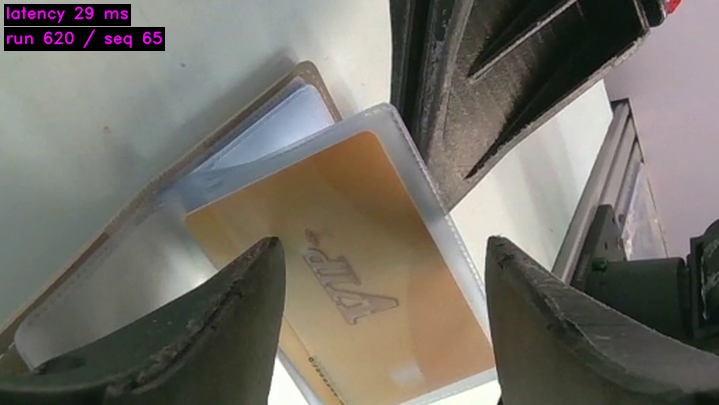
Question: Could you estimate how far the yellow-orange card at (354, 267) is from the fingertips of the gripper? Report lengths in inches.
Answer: 0.4 inches.

